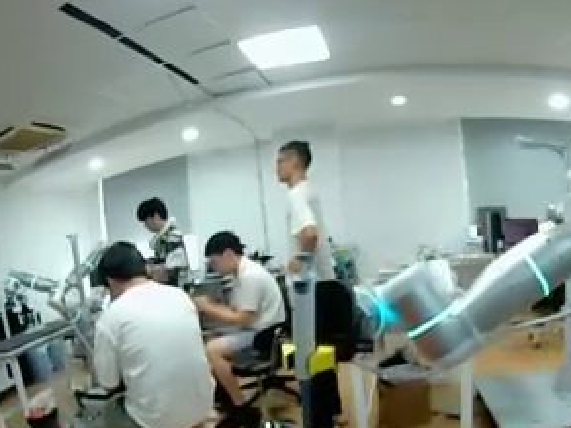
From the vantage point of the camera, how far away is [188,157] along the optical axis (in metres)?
5.958

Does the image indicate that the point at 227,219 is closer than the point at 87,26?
No

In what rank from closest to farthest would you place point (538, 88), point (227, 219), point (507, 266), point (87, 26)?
point (507, 266)
point (87, 26)
point (538, 88)
point (227, 219)

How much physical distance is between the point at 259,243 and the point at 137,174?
2271 millimetres

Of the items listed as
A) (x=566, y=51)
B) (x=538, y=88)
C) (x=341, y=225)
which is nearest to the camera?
(x=566, y=51)

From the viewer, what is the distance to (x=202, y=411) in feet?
4.929

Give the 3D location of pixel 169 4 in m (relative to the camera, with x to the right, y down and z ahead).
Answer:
(-0.738, -1.297, 2.225)

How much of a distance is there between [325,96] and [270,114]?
751mm

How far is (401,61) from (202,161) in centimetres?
329.4

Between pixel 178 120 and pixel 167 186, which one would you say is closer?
pixel 178 120

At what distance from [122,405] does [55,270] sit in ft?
15.522

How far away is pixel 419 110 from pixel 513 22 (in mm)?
2238

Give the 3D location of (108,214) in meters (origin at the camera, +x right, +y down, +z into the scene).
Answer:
(-2.830, -0.152, 6.271)

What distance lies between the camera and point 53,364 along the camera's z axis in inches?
178.55

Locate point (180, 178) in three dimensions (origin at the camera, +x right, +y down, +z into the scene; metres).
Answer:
(-1.532, -0.569, 5.995)

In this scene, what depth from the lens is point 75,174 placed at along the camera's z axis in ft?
18.203

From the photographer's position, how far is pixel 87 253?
6.083m

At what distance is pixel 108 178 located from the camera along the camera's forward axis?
20.617 ft

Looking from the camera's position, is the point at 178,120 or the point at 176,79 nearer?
the point at 176,79

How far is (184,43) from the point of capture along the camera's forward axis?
2807 mm

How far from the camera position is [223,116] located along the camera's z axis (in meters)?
4.384

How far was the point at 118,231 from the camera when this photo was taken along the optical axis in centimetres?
621.0

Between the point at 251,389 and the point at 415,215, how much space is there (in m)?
3.245
